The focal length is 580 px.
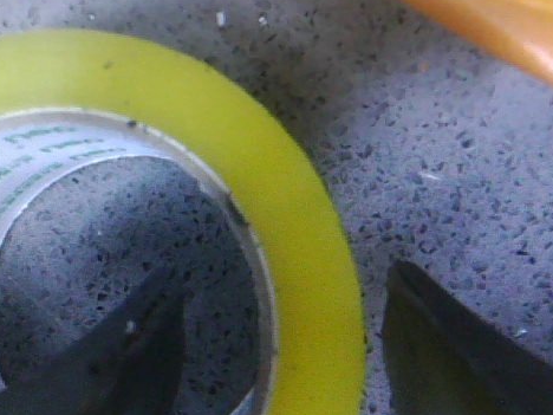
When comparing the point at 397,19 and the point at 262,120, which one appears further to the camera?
the point at 397,19

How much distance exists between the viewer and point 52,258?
14.9cm

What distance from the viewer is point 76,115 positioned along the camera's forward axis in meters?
0.101

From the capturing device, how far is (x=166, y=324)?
0.108m

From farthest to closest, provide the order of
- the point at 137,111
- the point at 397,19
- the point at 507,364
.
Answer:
the point at 397,19 → the point at 137,111 → the point at 507,364

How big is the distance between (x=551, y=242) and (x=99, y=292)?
111mm

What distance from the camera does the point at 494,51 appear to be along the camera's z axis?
0.084 metres

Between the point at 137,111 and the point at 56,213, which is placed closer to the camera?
the point at 137,111

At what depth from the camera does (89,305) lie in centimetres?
14.7

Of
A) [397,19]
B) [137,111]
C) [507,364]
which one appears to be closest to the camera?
[507,364]

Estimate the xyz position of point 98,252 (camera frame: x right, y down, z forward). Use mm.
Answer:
(-45, 11, 148)

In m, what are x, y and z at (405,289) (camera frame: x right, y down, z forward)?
(0.023, 0.014, 0.104)

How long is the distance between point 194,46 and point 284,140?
60mm

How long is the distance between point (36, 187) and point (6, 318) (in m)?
0.034

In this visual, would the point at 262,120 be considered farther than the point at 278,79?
No

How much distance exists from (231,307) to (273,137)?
6.0 cm

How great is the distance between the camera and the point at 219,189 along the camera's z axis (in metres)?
0.098

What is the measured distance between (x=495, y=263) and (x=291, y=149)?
71mm

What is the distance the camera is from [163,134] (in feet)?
0.324

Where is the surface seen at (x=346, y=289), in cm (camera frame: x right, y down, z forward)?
(1.1, 1.3, 9.6)

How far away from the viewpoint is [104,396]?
0.074 meters

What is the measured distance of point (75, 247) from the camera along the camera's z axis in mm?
148

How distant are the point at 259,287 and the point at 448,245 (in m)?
0.064
